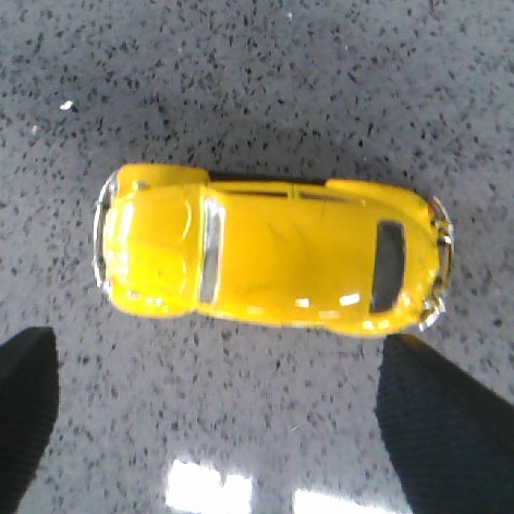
The yellow beetle is approximately 40 millimeters in width.
Taking its longest dimension, the yellow beetle measures about 120 millimeters.
